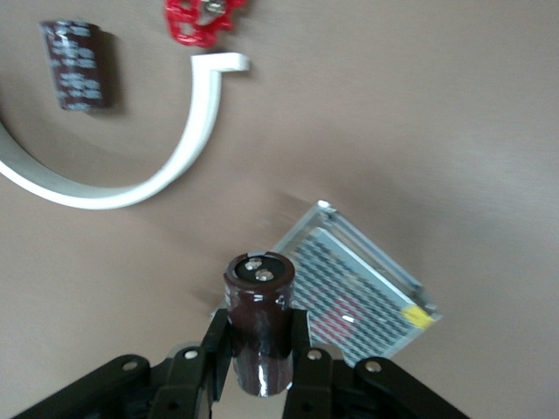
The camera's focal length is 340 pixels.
Operator: Depth estimate for the white curved strip seen at (169, 174), please. Measure in cm.
Robot: 21.0
Operator: What's the camera's distance to the dark brown electrolytic capacitor seen at (260, 318) in cm?
Robot: 13.8
Operator: As seen in the photo, which lies farther from the camera: the spot at (39, 352) or the spot at (482, 164)?
Robot: spot at (39, 352)
